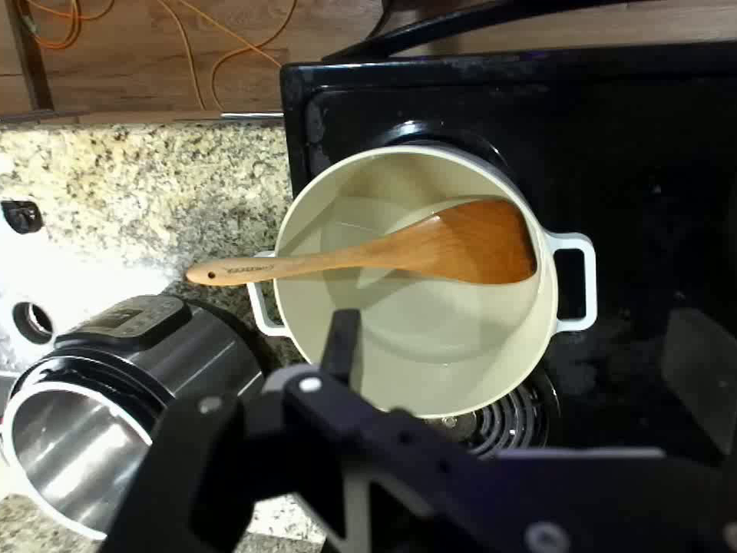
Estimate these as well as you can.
Query: What distance separates the surface at (164, 277) from the camera? Round it.
Result: 76 centimeters.
Query: What distance separates the surface at (665, 104) from the camera? Round it.
Result: 47 centimeters.
Query: What distance separates the surface at (257, 436) from the camera? Round it.
Result: 11 centimeters.
Query: What distance separates the surface at (505, 206) from the camera? Round it.
Result: 51 centimeters.
Query: What distance separates the surface at (325, 265) from the camera? Round it.
Result: 50 centimeters.
